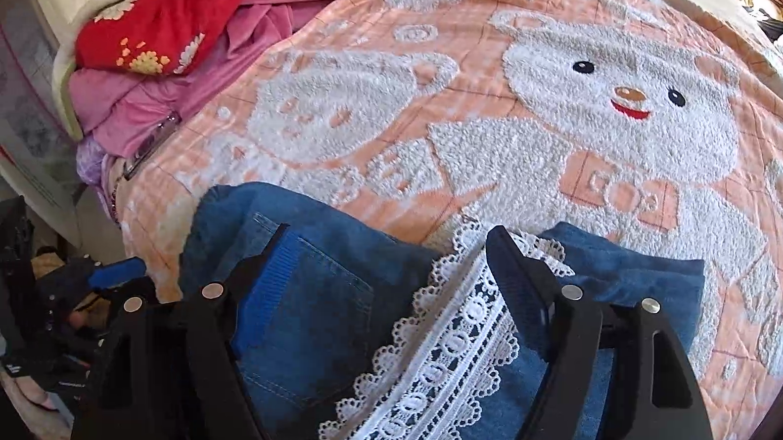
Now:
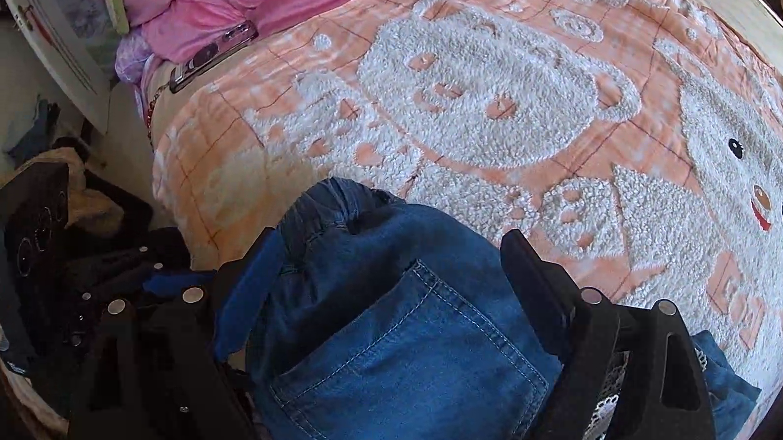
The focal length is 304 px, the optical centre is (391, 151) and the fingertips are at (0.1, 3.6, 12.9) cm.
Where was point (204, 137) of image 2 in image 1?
[151, 201]
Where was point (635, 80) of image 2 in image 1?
[456, 56]
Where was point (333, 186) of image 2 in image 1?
[215, 188]
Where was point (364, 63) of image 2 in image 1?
[250, 119]
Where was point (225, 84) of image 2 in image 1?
[161, 160]
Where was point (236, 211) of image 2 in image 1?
[179, 240]
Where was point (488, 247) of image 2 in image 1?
[309, 201]
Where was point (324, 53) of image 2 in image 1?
[225, 121]
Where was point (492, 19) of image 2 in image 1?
[335, 56]
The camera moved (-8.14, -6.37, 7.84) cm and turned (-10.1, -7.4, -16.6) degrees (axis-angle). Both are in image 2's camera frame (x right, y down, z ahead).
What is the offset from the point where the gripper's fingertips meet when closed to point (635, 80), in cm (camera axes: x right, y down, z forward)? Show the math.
Match in image 1: (456, 56)
Lens distortion: too large to triangulate
Depth ≈ 21.1 cm
Right of the camera ≈ 22.9 cm
Down from the camera ≈ -6.7 cm
From the fingertips = (right, down, depth) - fingertips = (22.9, -6.7, 21.1) - (0.1, 3.6, 12.9) = (22.8, -10.3, 8.2) cm
Between the fingers? no
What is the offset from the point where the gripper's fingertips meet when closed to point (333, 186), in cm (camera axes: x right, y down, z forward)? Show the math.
Match in image 1: (215, 188)
Lens distortion: significant, but it mostly cancels in the depth
With the camera's turn undone = (215, 188) rotated by (10.1, 7.4, 16.6) degrees = (267, 91)
Shift in y = 91 - 186 = -95 px
Pixels from centre = 91 - 151 = -60 px
Depth = (focal length × move down - pixels from centre × move ahead) / shift = (304 × (-6.37) - (-60) × 7.84) / (-95) = (-1936.48 - (-470.4)) / (-95) = -1466.08 / (-95) = 15.4 cm
Right of the camera = (x - centre x) × depth / focal length = (333 - 391) × 15.4 / 304 = -2.9 cm
Down from the camera = (y - centre y) × depth / focal length = (186 - 151) × 15.4 / 304 = 1.8 cm
From the fingertips = (right, down, depth) - fingertips = (-2.9, 1.8, 15.4) - (0.1, 3.6, 12.9) = (-3.0, -1.8, 2.5) cm
Between the fingers? no
